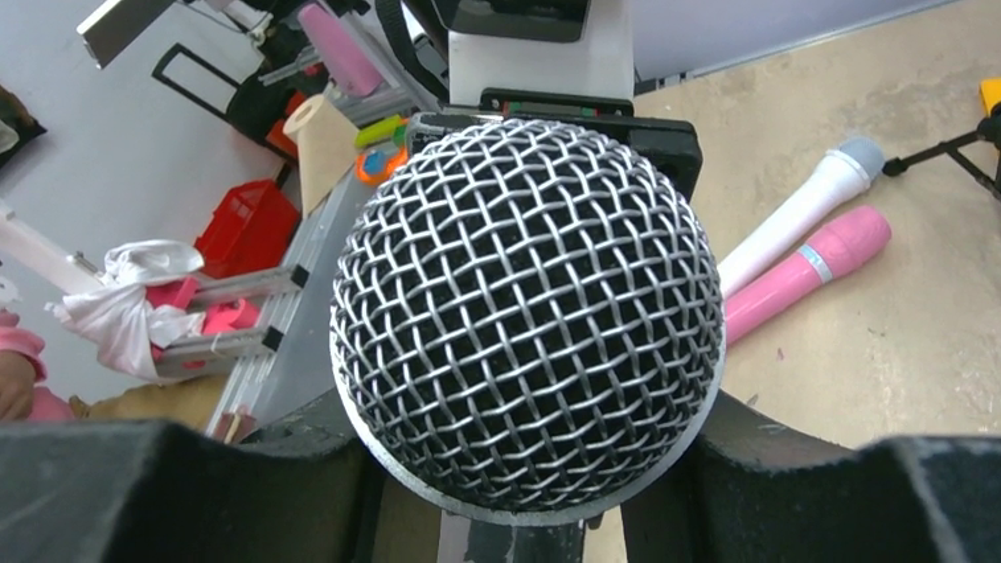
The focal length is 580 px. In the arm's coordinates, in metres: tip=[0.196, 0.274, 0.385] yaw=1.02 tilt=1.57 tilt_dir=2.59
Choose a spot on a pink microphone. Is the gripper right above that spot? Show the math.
Pink microphone: pixel (846, 242)
Going straight down, the gripper lands: below the picture
Gap right in the picture ~ 0.131 m
Gap up in the picture ~ 0.249 m
Picture right, in the arm's axes = (cos(yaw), sin(yaw)) = (cos(1.02), sin(1.02)) = (0.523, 0.852)
Picture up, in the arm's axes = (-sin(yaw), cos(yaw)) = (-0.852, 0.523)
Move = gap right * picture right + gap up * picture up = 0.131 * (0.523, 0.852) + 0.249 * (-0.852, 0.523) = (-0.144, 0.242) m
Target = tip + move = (0.196, 0.274) + (-0.144, 0.242) = (0.052, 0.516) m
Distance to move = sqrt((-0.144)**2 + 0.242**2) = 0.282 m
Lined up (within 0.02 m)? 0.282 >= 0.02, so no
